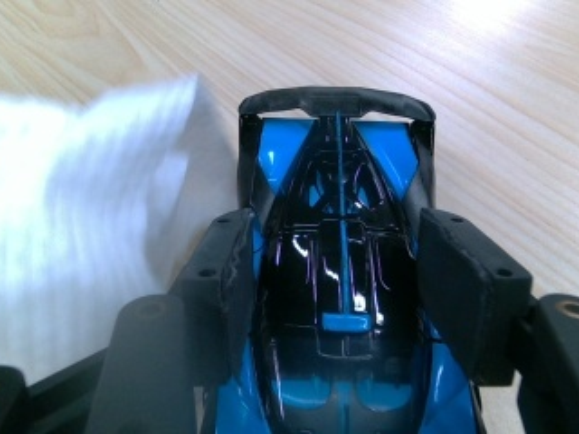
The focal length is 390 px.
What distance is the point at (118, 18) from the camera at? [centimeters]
About 23.9 cm.
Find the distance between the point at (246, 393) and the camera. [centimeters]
About 8.1 cm.
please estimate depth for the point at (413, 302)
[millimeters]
About 88 mm.
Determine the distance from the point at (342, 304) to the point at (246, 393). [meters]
About 0.027 m.
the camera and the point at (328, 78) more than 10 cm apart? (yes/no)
Yes.
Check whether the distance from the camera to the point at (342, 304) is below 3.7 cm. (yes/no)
No.
